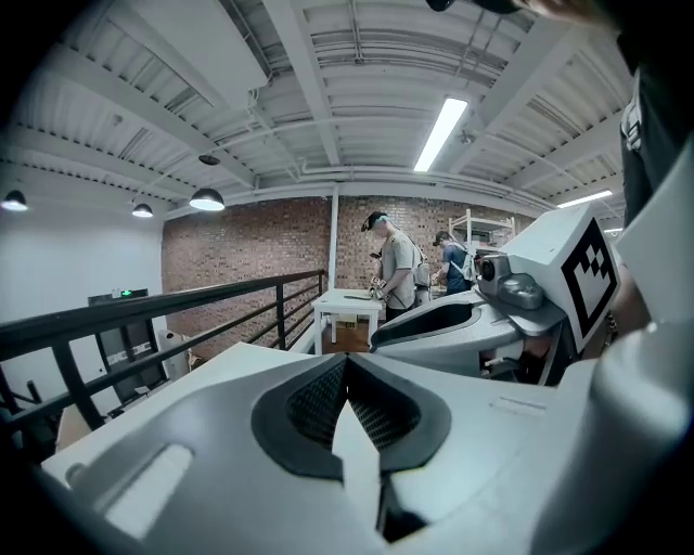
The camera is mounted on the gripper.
the point at (x=323, y=265) depth estimate - 3.07 m
the point at (x=346, y=254) depth estimate - 2.98 m
the point at (x=286, y=152)/the point at (x=356, y=180) farther from lens - the point at (x=356, y=180)
